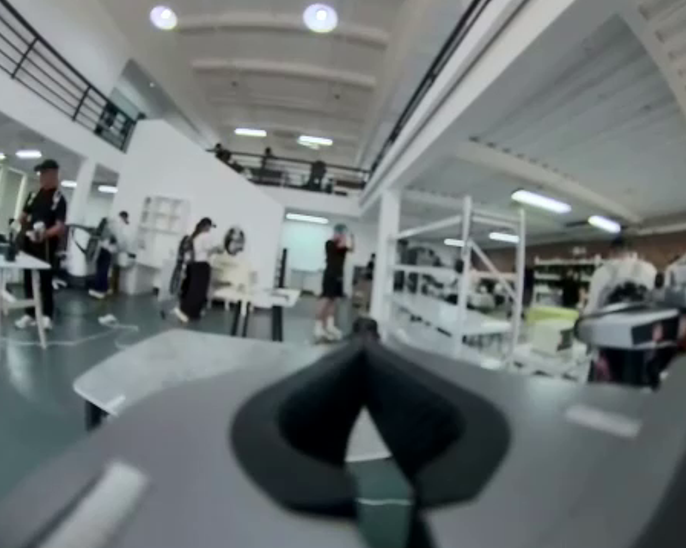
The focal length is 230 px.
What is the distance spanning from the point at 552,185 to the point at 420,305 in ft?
7.85

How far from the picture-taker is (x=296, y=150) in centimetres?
818.2

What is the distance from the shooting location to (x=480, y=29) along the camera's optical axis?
0.80m

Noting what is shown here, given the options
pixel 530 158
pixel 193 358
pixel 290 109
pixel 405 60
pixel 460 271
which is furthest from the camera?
pixel 290 109

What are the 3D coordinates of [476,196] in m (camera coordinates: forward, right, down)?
(3.896, 2.627, -1.438)

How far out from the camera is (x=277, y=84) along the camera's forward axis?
519.4 cm

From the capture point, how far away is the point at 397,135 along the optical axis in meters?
3.68

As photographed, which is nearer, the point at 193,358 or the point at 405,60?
the point at 193,358

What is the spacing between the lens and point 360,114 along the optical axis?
20.622 ft

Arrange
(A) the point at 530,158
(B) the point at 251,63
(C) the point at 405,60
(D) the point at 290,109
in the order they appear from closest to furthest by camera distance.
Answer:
(A) the point at 530,158
(C) the point at 405,60
(B) the point at 251,63
(D) the point at 290,109

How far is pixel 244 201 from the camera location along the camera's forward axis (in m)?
4.03

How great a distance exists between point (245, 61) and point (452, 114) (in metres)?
6.35

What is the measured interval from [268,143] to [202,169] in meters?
5.06

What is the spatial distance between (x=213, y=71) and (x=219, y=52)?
0.66 meters

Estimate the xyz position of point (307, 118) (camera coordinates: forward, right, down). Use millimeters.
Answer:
(6794, -1341, -5313)

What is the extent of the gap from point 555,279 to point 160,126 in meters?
9.95

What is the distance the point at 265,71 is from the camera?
4569 millimetres

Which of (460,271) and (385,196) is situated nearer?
(460,271)

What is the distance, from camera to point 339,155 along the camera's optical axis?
846.3cm

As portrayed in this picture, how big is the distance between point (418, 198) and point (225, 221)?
11.722 ft

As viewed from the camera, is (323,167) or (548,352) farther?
(323,167)

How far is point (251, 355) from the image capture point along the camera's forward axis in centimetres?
91.7

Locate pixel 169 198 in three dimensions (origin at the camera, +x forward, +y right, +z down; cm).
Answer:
(369.2, -334.3, -129.3)
